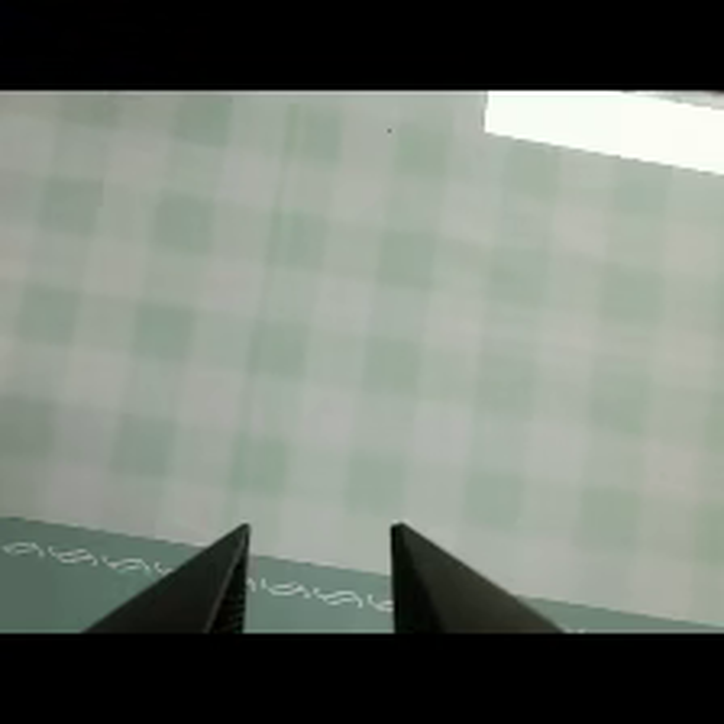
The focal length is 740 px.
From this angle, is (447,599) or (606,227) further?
(606,227)

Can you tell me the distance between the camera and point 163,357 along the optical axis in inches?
20.07

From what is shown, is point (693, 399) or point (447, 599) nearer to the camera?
point (447, 599)

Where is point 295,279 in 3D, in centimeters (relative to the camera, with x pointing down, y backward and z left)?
(-8.6, -51.8, 1.3)

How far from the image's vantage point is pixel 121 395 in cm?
50.6

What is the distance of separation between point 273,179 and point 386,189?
0.080 metres

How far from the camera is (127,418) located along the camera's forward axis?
50.4cm

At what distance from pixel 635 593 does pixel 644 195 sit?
276 mm

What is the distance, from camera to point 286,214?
0.521 meters

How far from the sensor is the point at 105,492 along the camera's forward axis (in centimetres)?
49.7

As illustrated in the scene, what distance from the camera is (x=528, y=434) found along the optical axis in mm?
510

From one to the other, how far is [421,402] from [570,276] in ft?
0.454

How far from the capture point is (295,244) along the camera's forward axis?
0.519 m

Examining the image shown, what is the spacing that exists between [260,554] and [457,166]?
0.995 feet

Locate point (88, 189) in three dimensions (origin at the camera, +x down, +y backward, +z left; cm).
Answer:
(-14.9, -51.7, 15.7)

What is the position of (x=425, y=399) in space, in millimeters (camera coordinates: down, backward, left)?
(-2, -512, -77)

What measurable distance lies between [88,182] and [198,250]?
9.0 cm

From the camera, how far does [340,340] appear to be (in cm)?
51.5

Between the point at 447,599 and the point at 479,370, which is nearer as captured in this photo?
the point at 447,599

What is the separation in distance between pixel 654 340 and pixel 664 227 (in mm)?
81

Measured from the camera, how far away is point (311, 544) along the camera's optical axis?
1.628 ft
